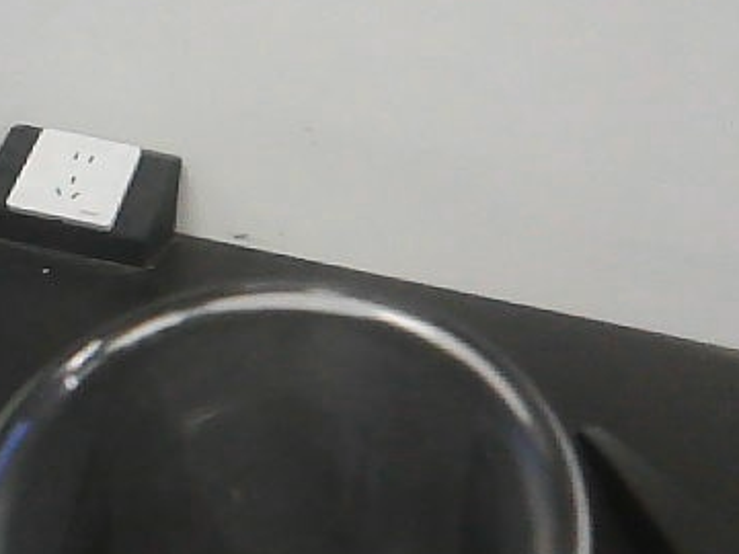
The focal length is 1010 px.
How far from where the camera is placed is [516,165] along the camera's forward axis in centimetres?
83.9

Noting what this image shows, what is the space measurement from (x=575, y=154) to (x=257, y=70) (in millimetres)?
268

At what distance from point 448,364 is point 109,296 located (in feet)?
2.152

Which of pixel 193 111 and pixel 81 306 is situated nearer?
pixel 81 306

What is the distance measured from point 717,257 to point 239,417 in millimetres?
797

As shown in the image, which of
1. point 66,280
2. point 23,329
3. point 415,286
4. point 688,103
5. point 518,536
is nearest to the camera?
point 518,536

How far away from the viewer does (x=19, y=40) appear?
83.4cm

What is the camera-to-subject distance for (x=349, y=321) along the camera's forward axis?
11.2cm

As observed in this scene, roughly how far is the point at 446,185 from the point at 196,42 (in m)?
0.240

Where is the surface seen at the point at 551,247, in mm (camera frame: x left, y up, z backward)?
(-151, 25, -861)

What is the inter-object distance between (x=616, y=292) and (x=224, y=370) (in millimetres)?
790

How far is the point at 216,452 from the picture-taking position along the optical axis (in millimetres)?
114

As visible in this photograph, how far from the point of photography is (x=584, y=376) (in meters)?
0.762

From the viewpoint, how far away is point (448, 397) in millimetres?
109

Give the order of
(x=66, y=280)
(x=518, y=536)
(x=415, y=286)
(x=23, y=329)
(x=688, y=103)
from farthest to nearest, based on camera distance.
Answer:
1. (x=415, y=286)
2. (x=688, y=103)
3. (x=66, y=280)
4. (x=23, y=329)
5. (x=518, y=536)

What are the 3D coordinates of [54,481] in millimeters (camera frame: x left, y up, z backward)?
(32, -21, -101)

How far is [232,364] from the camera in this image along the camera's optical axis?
11.2 centimetres

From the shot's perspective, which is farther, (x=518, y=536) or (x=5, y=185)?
(x=5, y=185)

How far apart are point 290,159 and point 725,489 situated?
0.416 metres

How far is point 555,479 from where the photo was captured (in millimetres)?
99

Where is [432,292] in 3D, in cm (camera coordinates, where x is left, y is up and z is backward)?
(-5.3, -1.3, -86.8)

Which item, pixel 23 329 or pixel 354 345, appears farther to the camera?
pixel 23 329

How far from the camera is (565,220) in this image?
0.852 m
